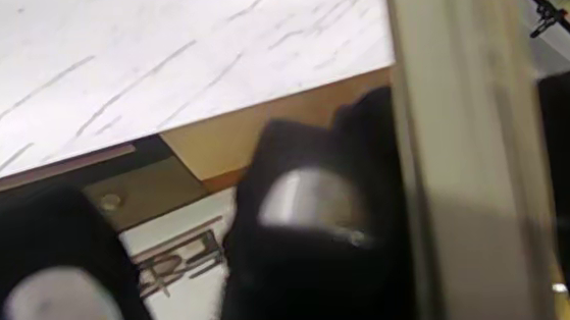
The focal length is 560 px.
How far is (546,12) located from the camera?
39.52 inches

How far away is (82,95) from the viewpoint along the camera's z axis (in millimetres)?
400

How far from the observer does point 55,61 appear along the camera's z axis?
35.5 cm

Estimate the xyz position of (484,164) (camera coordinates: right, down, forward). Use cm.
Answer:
(2.5, 0.1, 6.9)

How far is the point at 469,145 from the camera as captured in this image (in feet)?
0.228

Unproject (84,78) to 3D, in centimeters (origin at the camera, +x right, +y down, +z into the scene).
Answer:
(-13.7, -5.5, 38.6)

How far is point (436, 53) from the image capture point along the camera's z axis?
0.232 feet

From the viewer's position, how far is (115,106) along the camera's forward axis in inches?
17.24

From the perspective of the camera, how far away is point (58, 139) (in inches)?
16.54

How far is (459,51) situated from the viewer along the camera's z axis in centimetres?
7.0

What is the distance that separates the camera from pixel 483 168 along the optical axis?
6.9 cm

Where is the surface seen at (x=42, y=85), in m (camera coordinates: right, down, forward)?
(-0.155, -0.048, 0.364)
